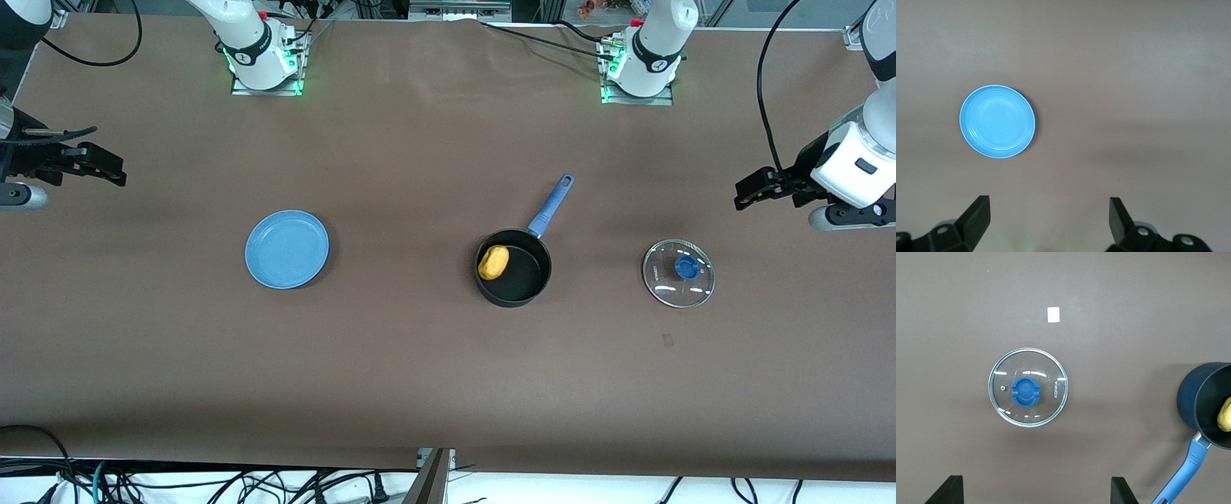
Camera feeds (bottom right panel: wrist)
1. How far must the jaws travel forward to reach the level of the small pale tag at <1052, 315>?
38 centimetres.
